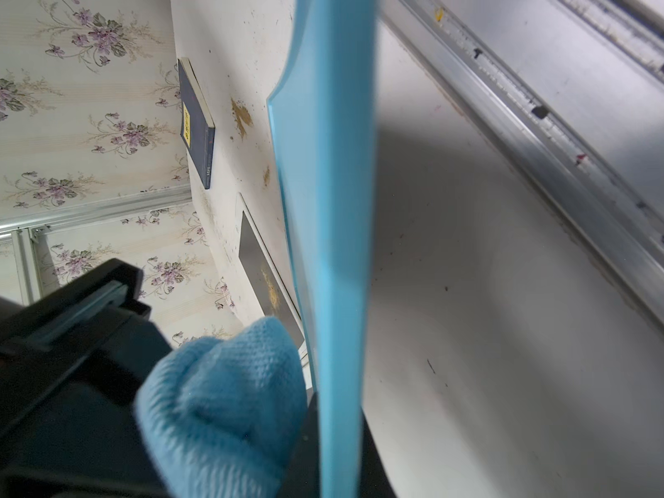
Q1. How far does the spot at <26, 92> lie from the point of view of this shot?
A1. ~0.531 m

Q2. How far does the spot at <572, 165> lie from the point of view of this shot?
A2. ~0.101 m

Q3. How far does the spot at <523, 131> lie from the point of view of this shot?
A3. ~0.110 m

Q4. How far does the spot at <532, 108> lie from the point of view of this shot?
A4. ~0.106 m

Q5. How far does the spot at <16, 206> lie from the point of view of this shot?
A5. ~0.686 m

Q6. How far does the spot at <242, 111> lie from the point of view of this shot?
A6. ~0.336 m

